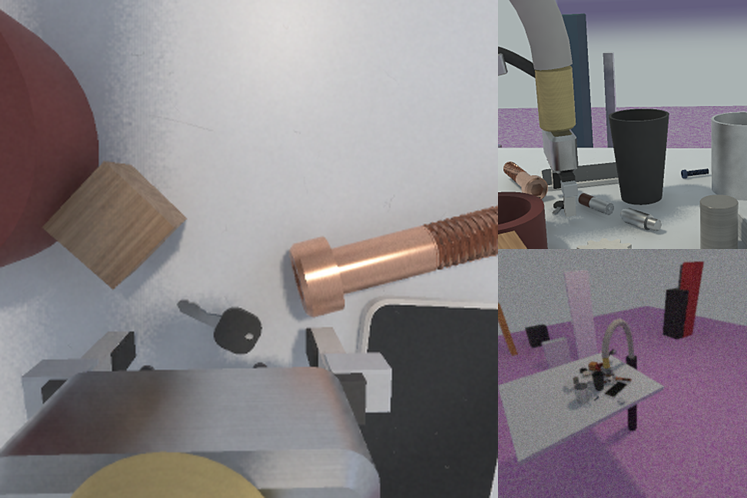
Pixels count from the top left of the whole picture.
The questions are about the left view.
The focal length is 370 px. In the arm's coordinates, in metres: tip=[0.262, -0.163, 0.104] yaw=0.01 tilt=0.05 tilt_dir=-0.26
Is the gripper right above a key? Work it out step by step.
Key: at (227, 326)
Where the gripper would land: (221, 335)
Error right in the picture ≈ 0.003 m
Error up in the picture ≈ 0.004 m
Picture right, in the arm's axes = (cos(yaw), sin(yaw)) = (cos(0.01), sin(0.01)) = (1.000, 0.010)
Picture up, in the arm's axes = (-sin(yaw), cos(yaw)) = (-0.010, 1.000)
Move = error right × picture right + error up × picture up = 0.003 × (1.000, 0.010) + 0.004 × (-0.010, 1.000) = (0.003, 0.004) m
Target = tip + move = (0.262, -0.163) + (0.003, 0.004) = (0.265, -0.159) m
Distance to move = √(0.003² + 0.004²) = 0.005 m
Lined up (within 0.02 m)? 0.005 < 0.02, so yes
